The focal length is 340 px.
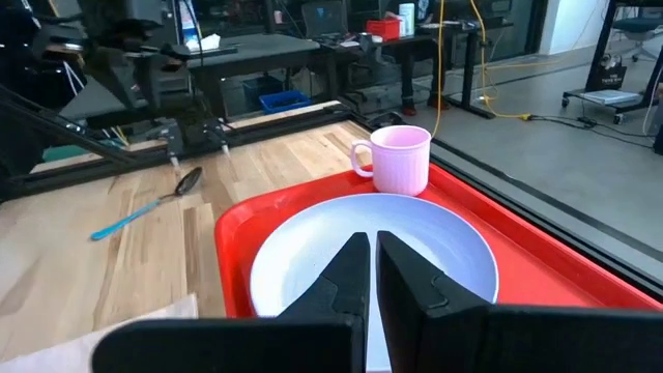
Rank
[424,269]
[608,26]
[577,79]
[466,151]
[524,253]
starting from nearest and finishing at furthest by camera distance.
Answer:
[424,269], [524,253], [466,151], [608,26], [577,79]

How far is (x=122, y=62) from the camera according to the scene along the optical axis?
0.441 metres

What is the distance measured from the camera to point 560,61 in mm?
5074

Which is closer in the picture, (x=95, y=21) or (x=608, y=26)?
(x=95, y=21)

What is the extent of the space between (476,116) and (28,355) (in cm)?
380.3

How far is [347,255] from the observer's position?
0.278 ft

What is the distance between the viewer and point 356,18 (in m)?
3.848

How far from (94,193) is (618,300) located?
811 millimetres

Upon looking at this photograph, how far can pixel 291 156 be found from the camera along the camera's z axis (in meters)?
0.707

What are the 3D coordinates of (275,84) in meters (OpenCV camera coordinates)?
(-0.800, -1.306, 4.307)

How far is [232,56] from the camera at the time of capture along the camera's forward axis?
1.146 metres

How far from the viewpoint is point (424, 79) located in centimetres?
440.6

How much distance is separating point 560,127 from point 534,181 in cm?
116.0

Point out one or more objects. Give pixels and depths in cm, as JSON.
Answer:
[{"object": "plate", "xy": [310, 263], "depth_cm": 39.9}]

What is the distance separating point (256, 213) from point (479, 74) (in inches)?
190.13

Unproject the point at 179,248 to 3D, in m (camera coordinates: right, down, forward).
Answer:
(-0.220, 0.086, 0.468)

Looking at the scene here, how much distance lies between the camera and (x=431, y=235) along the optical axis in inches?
16.24

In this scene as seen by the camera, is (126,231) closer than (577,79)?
Yes
